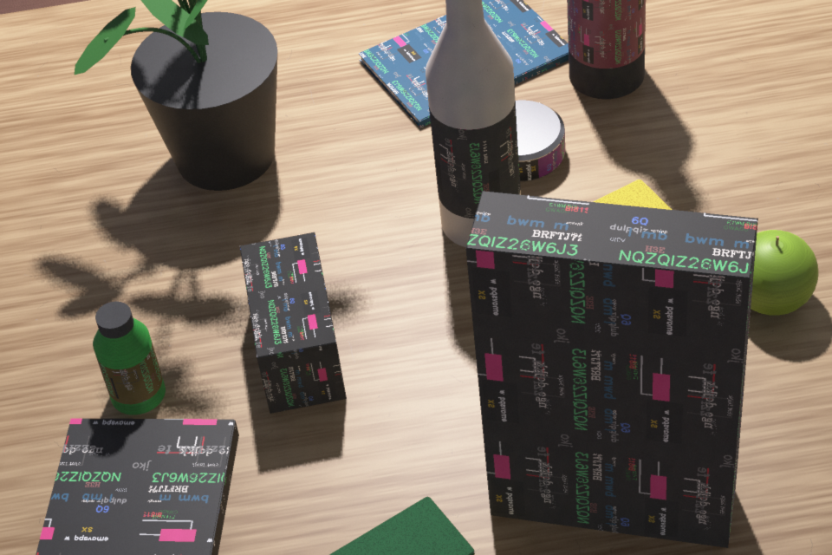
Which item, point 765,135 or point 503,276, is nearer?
point 503,276

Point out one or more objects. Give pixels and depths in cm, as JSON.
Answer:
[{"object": "bottle", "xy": [127, 360], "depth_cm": 147.4}]

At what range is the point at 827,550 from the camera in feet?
4.512

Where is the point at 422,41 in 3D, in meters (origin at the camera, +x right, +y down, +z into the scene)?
(0.007, -0.244, 1.818)

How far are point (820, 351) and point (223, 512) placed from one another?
525 millimetres

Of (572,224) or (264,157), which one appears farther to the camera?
(264,157)

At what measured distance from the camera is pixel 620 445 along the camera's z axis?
4.318ft

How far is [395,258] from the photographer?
1.626 meters

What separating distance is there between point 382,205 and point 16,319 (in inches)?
14.04

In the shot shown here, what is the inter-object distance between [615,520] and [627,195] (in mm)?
348

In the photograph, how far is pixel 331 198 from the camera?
1.687 metres

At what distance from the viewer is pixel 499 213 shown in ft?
3.977

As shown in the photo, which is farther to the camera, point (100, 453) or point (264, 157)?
point (264, 157)

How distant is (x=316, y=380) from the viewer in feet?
4.898

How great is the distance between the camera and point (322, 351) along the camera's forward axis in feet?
4.815

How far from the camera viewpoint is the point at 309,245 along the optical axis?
1.541 meters

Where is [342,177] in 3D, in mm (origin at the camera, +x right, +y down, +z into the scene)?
(-71, -97, 1705)

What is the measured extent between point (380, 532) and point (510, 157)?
0.372 meters
